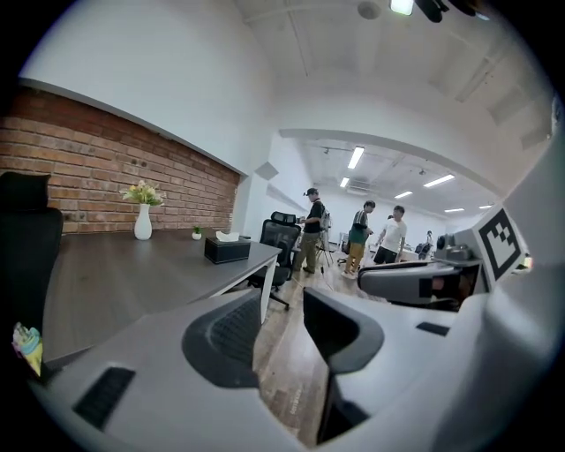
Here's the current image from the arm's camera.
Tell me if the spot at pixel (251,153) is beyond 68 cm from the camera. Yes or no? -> Yes
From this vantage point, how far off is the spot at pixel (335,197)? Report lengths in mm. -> About 5134 mm
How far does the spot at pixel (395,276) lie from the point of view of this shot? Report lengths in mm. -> About 101 mm
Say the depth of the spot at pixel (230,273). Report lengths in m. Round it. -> About 0.52 m
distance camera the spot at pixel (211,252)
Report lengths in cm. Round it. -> About 58 cm
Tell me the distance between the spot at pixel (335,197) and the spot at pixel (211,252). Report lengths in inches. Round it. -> About 209 in
